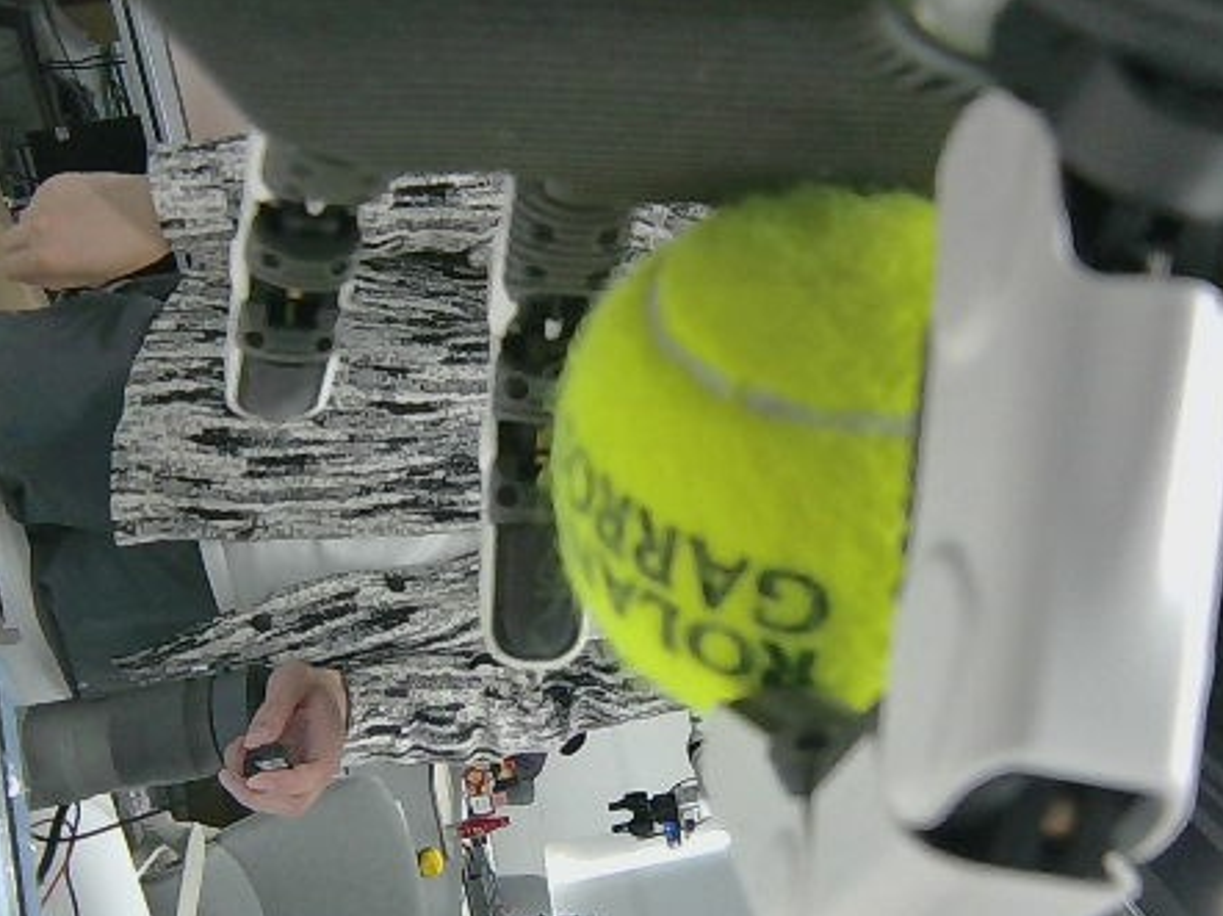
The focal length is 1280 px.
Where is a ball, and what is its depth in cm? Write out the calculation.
Position in the image: (740, 386)
Opposite edges: (705, 710), (761, 198)
Apparent size = √((761 − 705)² + (710 − 198)²) = 515 px
Physical size ≈ 4.2 cm
Depth = focal length × physical size ÷ apparent size = 1280 × 4.2 ÷ 515 = 10.4 cm
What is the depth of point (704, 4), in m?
0.081
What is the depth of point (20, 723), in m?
0.878
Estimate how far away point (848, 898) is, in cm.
8.0
